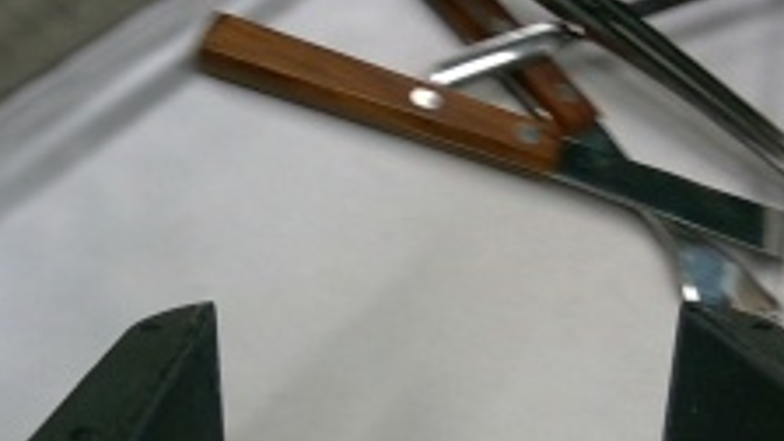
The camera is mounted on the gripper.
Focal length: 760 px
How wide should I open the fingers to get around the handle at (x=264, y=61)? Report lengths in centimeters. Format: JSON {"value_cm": 1.5}
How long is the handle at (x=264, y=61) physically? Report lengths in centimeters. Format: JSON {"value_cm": 9.5}
